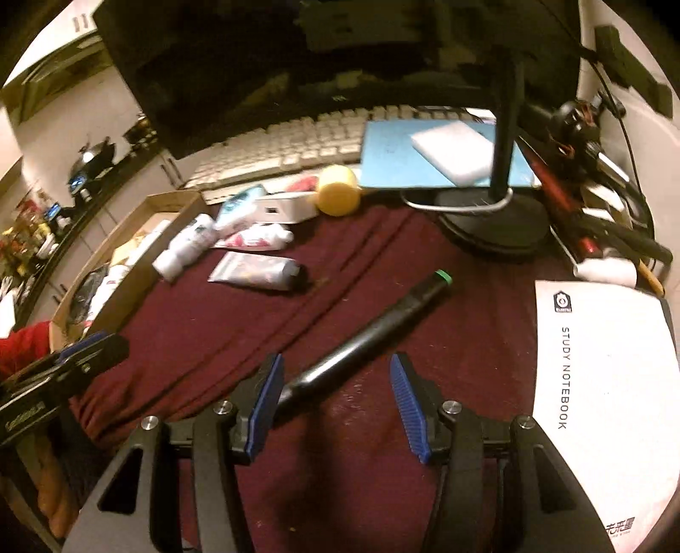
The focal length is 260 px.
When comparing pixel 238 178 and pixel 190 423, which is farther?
pixel 238 178

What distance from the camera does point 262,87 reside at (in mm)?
294

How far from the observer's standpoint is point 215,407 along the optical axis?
0.241 ft

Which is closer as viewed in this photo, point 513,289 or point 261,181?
point 513,289

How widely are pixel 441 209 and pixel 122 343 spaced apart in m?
0.253

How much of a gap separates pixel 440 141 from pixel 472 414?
0.773ft

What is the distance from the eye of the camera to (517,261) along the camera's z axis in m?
0.160

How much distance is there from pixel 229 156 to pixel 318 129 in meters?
0.146

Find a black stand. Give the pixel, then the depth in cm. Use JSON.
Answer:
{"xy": [497, 221], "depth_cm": 17.0}

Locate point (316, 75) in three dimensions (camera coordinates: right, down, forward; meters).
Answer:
(-0.029, -0.294, 0.272)

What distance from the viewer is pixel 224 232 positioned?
24.4 centimetres

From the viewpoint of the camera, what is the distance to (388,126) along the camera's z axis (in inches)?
10.07

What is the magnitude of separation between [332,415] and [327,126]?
0.343 meters

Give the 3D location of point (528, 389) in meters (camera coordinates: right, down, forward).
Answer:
(0.106, 0.057, 0.109)

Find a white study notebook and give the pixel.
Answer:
(604, 383)

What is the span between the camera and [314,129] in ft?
1.034

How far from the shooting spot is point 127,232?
0.349 m

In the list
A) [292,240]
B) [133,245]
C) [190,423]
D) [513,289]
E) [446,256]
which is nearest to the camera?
[190,423]

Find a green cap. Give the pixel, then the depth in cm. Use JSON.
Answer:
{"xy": [444, 276], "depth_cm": 15.8}

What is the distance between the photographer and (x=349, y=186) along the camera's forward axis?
0.215 m
